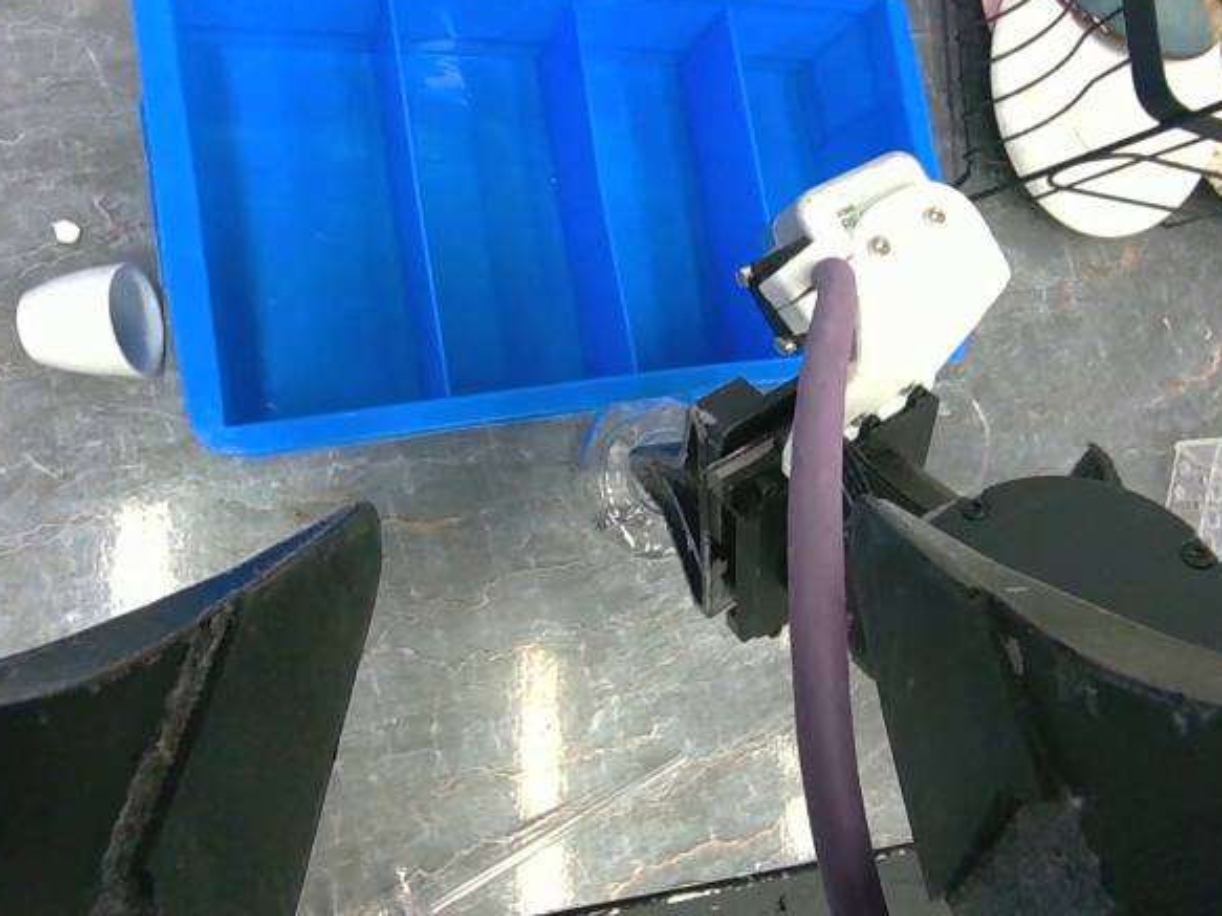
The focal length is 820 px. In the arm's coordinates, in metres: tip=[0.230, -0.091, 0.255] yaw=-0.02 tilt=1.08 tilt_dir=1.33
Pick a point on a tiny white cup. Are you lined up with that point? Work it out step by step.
Tiny white cup: pixel (93, 319)
Where the gripper would land if lowered straight down: (414, 538)
Offset right in the picture: about -0.129 m
Offset up in the picture: about 0.082 m
Picture right, in the arm's axes = (cos(yaw), sin(yaw)) = (cos(-0.02), sin(-0.02)) = (1.000, -0.020)
Picture up, in the arm's axes = (-sin(yaw), cos(yaw)) = (0.020, 1.000)
Move = offset right * picture right + offset up * picture up = -0.129 * (1.000, -0.020) + 0.082 * (0.020, 1.000) = (-0.127, 0.085) m
New position = tip + move = (0.230, -0.091) + (-0.127, 0.085) = (0.103, -0.006) m
Distance to move = sqrt((-0.127)^2 + 0.085^2) = 0.153 m
Lined up (within 0.02 m)? 0.153 >= 0.02, so no
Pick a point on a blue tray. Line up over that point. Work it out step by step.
Blue tray: pixel (470, 170)
Where the gripper would land if lowered straight down: (414, 538)
Offset right in the picture: about 0.019 m
Offset up in the picture: about 0.177 m
Picture right, in the arm's axes = (cos(yaw), sin(yaw)) = (cos(-0.02), sin(-0.02)) = (1.000, -0.020)
Picture up, in the arm's axes = (-sin(yaw), cos(yaw)) = (0.020, 1.000)
Move = offset right * picture right + offset up * picture up = 0.019 * (1.000, -0.020) + 0.177 * (0.020, 1.000) = (0.023, 0.177) m
New position = tip + move = (0.230, -0.091) + (0.023, 0.177) = (0.253, 0.086) m
Distance to move = sqrt(0.023^2 + 0.177^2) = 0.178 m
Already lined up (within 0.02 m)? 0.178 >= 0.02, so no
